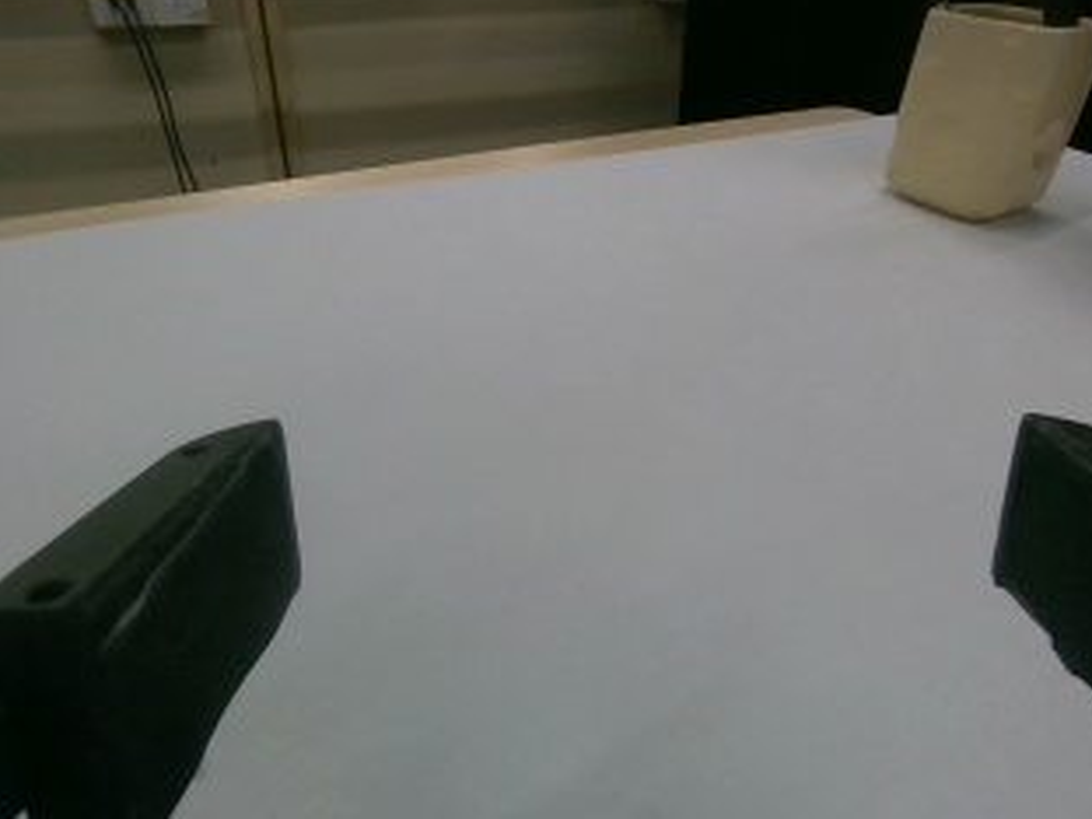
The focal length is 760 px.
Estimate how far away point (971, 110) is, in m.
0.430
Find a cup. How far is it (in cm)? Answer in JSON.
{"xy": [1006, 68], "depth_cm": 41.0}
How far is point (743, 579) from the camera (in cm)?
21.7
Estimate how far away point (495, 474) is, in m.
0.249
